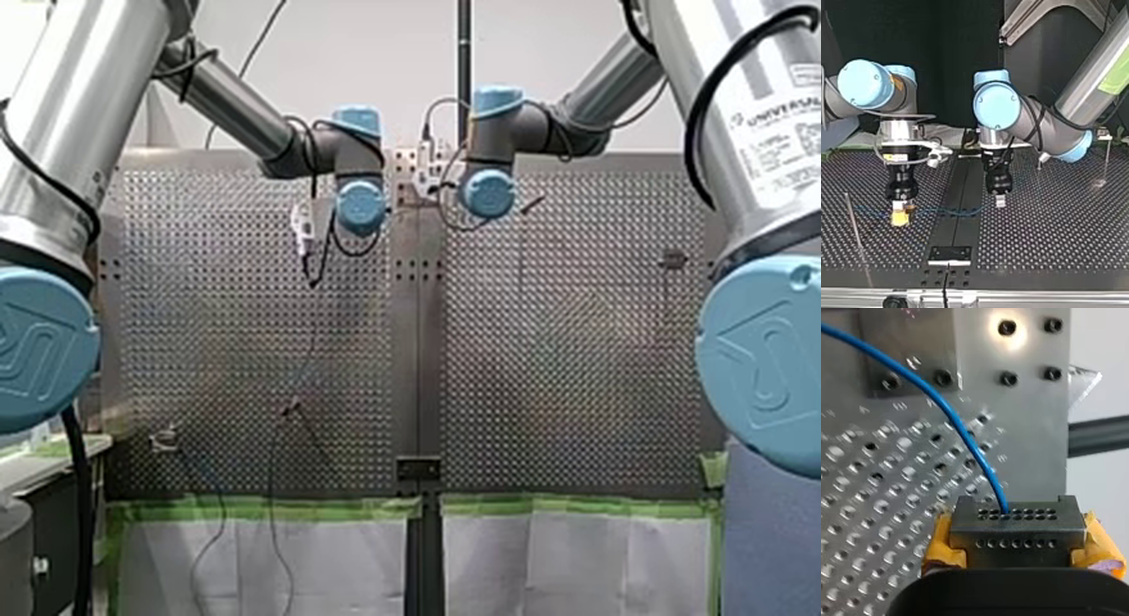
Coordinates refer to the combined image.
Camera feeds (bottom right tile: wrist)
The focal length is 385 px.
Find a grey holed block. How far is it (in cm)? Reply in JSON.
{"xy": [1016, 533], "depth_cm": 11.8}
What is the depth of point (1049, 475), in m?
0.283
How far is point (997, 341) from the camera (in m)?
0.236
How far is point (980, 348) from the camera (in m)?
0.234
